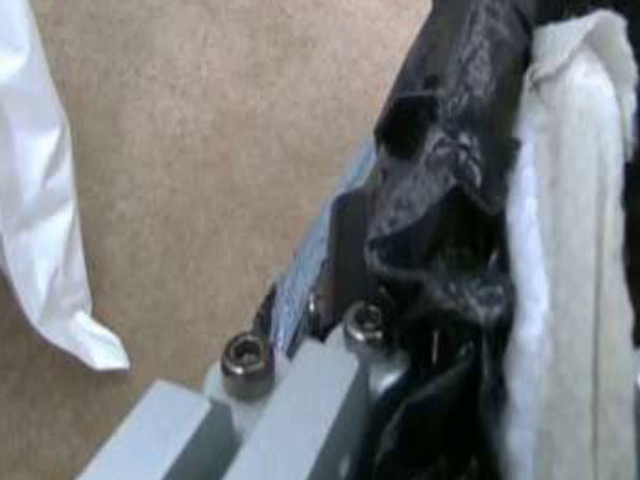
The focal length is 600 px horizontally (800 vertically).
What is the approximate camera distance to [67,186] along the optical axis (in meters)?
0.469

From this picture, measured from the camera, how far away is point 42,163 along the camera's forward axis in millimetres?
436

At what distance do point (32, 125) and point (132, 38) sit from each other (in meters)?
0.322

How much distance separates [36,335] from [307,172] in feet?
0.922

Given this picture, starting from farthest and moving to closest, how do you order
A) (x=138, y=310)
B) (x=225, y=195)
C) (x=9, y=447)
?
1. (x=225, y=195)
2. (x=138, y=310)
3. (x=9, y=447)

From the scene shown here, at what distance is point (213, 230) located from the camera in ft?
1.957

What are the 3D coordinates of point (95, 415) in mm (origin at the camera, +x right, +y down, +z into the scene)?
(-168, 99, 486)

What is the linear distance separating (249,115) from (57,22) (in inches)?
9.35

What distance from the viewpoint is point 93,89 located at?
666 millimetres

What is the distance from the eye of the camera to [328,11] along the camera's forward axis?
32.42 inches

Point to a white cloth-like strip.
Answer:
(576, 259)

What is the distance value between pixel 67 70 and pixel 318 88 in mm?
278

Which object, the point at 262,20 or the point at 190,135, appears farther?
the point at 262,20

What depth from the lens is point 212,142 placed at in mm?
657

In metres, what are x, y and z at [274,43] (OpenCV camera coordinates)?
(-0.055, -0.186, 0.765)

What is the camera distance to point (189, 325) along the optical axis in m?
0.539

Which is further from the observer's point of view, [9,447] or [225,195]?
[225,195]

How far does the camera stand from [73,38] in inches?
27.65
